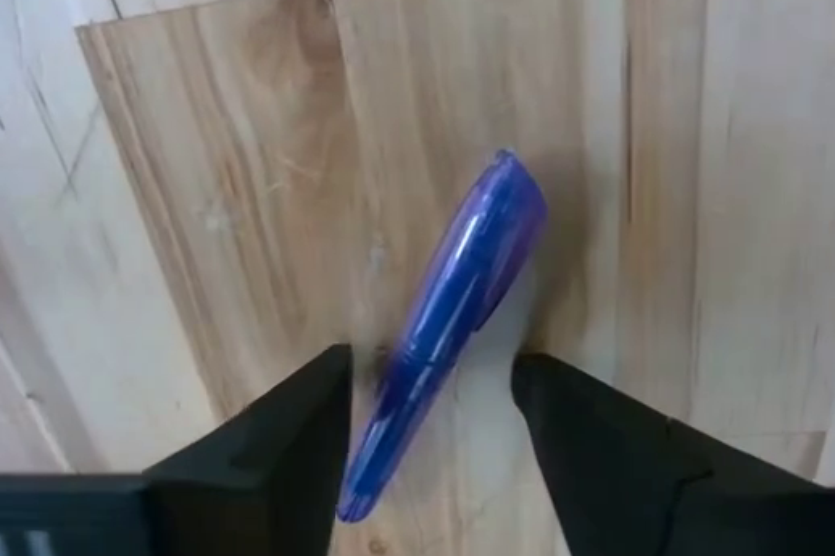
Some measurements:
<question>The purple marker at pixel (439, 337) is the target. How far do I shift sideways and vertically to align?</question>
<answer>left by 0.2 inches, up by 0.6 inches</answer>
